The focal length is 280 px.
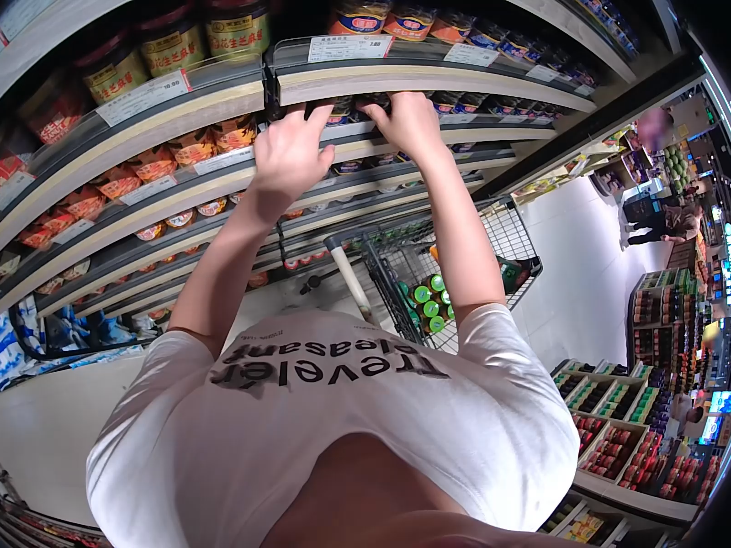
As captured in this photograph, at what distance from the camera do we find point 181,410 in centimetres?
16.5

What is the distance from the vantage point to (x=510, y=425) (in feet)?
0.645

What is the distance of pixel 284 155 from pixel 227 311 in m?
0.217

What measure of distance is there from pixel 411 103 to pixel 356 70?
0.098 m

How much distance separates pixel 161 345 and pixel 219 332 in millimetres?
93

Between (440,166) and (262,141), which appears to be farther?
(440,166)

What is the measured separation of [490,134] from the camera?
1.771ft

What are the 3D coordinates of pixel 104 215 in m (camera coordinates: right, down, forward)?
(-0.403, -0.096, 0.289)

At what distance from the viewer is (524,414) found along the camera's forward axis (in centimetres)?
20.4

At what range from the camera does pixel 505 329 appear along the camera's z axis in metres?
0.326

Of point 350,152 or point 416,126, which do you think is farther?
point 350,152

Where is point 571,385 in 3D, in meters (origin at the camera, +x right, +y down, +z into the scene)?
(1.469, 0.764, 1.468)

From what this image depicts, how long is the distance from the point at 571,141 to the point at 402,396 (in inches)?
34.61

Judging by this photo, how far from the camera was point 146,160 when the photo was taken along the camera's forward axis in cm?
26.1

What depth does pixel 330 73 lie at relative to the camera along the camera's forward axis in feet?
0.770

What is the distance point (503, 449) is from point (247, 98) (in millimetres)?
400

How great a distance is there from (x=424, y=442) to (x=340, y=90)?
0.353m

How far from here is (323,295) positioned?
1425mm

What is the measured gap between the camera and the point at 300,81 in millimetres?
228

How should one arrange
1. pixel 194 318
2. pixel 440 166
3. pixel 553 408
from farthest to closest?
pixel 440 166
pixel 194 318
pixel 553 408

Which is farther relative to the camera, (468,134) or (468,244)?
(468,134)

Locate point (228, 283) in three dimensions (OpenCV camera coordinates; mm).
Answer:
(-167, 11, 315)

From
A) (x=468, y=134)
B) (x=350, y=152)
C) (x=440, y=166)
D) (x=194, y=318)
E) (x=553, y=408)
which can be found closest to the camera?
(x=553, y=408)
